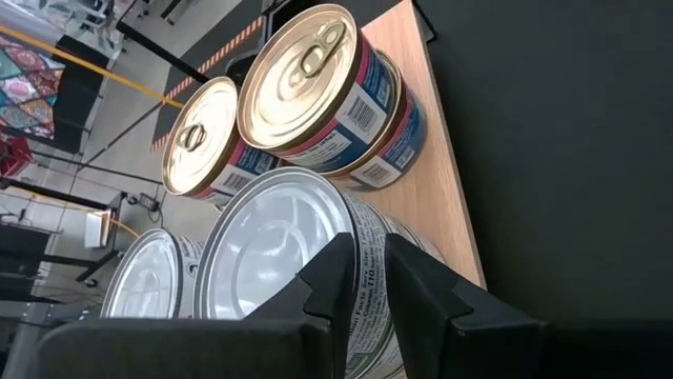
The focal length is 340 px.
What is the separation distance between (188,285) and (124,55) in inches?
225.59

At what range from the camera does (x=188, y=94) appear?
2.765 metres

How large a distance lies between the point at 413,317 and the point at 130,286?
17.0 cm

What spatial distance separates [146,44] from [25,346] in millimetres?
2113

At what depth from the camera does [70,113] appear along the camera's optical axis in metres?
4.326

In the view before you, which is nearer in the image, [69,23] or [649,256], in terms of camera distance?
[649,256]

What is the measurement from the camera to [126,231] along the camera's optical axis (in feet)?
8.460

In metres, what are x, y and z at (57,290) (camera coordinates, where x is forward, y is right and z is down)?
(2.578, -2.156, 0.742)

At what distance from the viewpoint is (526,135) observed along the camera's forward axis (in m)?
0.223

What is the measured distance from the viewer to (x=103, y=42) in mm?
4704

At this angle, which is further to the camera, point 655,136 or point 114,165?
point 114,165

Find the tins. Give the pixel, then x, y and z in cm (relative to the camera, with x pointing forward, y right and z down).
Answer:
[315,91], at (16.2, -1.1, -4.9)

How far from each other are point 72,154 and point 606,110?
5.242 metres

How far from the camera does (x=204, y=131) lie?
8.94 inches

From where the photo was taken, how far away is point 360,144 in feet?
0.582

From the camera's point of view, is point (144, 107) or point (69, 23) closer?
point (144, 107)

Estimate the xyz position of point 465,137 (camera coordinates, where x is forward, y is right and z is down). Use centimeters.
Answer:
(24.9, 9.3, -4.1)

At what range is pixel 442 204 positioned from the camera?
0.639 ft
